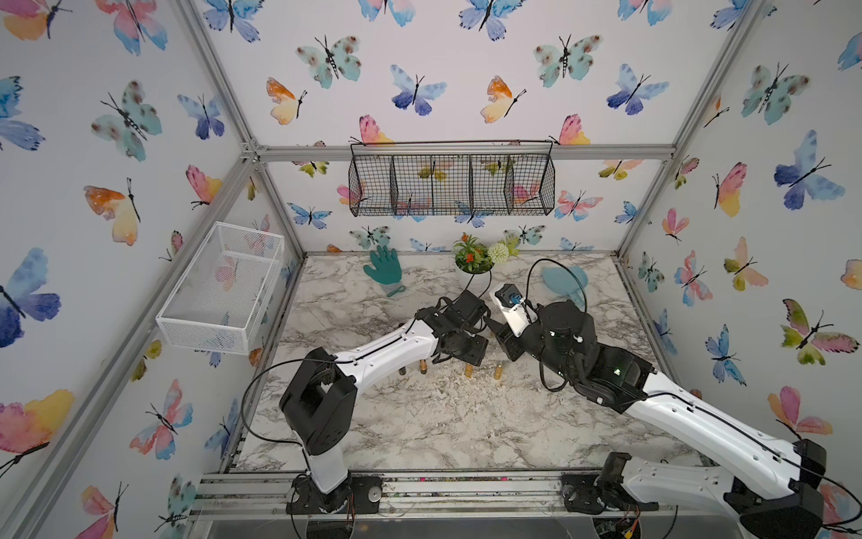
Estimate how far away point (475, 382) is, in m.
0.927
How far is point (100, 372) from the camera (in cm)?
52.0
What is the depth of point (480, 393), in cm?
90.5
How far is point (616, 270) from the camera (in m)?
1.203
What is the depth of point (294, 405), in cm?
48.7
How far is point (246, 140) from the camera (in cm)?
91.0
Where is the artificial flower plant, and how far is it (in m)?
(471, 255), 1.001 m
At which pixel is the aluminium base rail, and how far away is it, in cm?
(217, 496), 76.3 cm
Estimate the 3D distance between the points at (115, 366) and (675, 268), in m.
1.282
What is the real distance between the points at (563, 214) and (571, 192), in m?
0.085
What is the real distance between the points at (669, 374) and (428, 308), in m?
0.786
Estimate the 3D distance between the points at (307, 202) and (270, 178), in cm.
12.6
